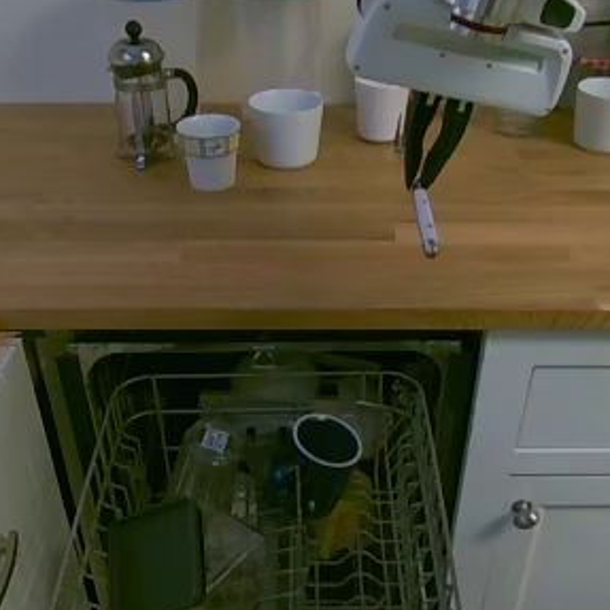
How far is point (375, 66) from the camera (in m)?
0.74
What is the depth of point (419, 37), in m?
0.73
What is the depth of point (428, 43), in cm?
73.6
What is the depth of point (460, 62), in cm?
74.6
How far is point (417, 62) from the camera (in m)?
0.74
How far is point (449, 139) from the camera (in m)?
0.80
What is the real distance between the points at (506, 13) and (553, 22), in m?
0.05
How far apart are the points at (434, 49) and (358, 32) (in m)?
0.07
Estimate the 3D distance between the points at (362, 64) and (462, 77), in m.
0.09
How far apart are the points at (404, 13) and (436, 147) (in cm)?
13.1
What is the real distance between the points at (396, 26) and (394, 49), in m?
0.02
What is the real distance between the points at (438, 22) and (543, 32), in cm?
9.1
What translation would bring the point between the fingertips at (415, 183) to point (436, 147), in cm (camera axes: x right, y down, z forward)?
1.5, -2.6, -3.4
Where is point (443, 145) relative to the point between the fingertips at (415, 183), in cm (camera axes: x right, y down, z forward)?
2.1, -2.8, -3.5
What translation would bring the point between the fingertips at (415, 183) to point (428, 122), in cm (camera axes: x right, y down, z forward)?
0.5, -4.4, -5.2
